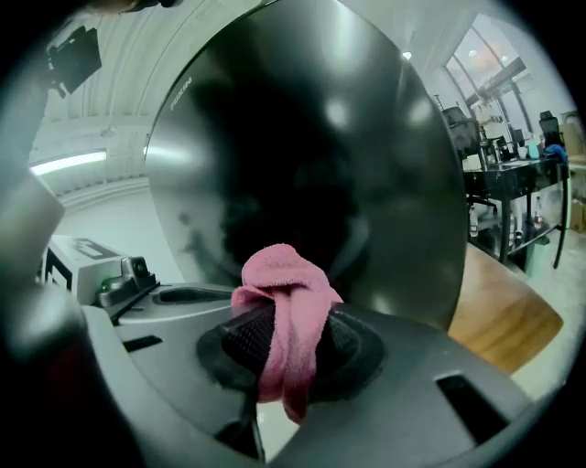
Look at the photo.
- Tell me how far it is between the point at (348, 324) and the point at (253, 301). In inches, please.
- 2.7 inches
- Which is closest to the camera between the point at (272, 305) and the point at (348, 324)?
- the point at (348, 324)
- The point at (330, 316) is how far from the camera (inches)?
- 3.1 inches
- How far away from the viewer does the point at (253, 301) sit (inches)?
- 3.8 inches
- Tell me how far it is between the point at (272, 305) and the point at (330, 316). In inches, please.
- 1.6 inches
